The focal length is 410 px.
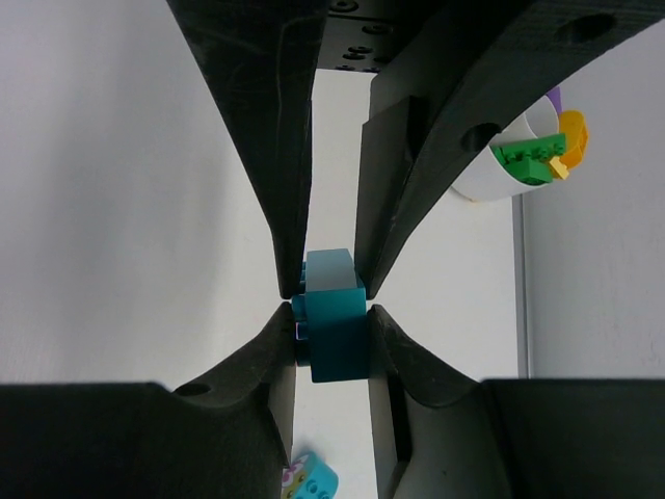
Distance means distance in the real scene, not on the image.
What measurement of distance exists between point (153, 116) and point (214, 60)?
340 mm

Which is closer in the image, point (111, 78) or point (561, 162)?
point (111, 78)

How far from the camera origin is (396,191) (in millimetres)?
107

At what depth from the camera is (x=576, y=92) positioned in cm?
60.1

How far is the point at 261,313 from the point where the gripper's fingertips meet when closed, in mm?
242

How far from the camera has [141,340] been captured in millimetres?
327

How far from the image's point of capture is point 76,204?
31.9cm

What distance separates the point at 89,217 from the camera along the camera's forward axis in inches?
12.67

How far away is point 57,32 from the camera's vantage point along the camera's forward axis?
33.1cm

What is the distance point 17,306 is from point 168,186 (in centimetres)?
14.3

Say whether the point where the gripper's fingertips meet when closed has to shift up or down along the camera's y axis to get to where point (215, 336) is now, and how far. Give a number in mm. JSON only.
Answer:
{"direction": "down", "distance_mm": 50}

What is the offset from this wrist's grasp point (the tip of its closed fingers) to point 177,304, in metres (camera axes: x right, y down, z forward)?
(-0.134, 0.021, 0.196)

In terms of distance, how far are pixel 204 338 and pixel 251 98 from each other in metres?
0.313

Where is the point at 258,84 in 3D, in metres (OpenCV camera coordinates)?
(-0.013, -0.028, 0.069)

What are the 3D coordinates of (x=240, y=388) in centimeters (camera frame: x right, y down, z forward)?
(-1.8, 2.6, 7.7)

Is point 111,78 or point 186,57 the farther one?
point 186,57

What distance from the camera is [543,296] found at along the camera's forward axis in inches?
23.48

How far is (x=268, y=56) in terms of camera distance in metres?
0.063

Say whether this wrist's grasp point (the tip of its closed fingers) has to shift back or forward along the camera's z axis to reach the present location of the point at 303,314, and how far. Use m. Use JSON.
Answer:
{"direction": "back", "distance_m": 0.020}

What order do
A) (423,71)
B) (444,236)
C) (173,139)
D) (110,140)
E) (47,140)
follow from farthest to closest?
1. (444,236)
2. (173,139)
3. (110,140)
4. (47,140)
5. (423,71)

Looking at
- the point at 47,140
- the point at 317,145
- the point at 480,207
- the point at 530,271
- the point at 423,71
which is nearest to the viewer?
the point at 423,71

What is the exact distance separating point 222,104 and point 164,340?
305mm

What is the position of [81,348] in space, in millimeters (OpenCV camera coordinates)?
(-194, 73, 306)

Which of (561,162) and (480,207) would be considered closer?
(561,162)

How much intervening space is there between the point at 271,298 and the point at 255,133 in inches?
12.41

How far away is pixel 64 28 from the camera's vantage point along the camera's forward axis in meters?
0.334

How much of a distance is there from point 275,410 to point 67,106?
0.348 meters
